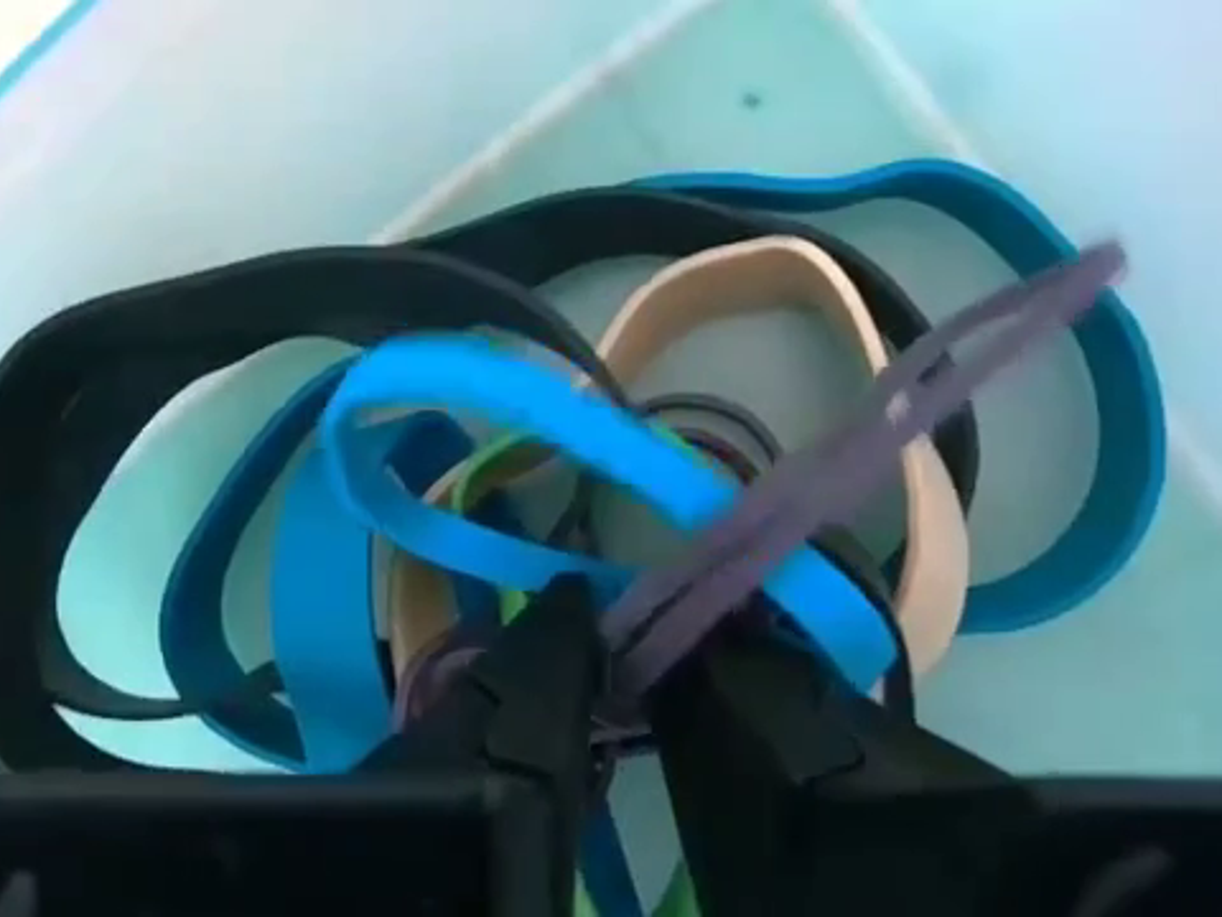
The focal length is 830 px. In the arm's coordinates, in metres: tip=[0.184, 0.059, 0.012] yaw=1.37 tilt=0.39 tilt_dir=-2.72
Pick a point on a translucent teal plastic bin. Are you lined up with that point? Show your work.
Translucent teal plastic bin: at (215, 131)
Where the gripper would land: (638, 577)
Error right in the image: about -0.073 m
Error up in the image: about 0.075 m
Image right, in the arm's axes = (cos(yaw), sin(yaw)) = (cos(1.37), sin(1.37)) = (0.199, 0.980)
Image up, in the arm's axes = (-sin(yaw), cos(yaw)) = (-0.980, 0.199)
Move = error right * image right + error up * image up = -0.073 * (0.199, 0.980) + 0.075 * (-0.980, 0.199) = (-0.088, -0.057) m
New position = tip + move = (0.184, 0.059) + (-0.088, -0.057) = (0.096, 0.002) m
Length of the move = sqrt((-0.088)^2 + (-0.057)^2) = 0.105 m
Lined up (within 0.02 m)? 0.105 >= 0.02, so no
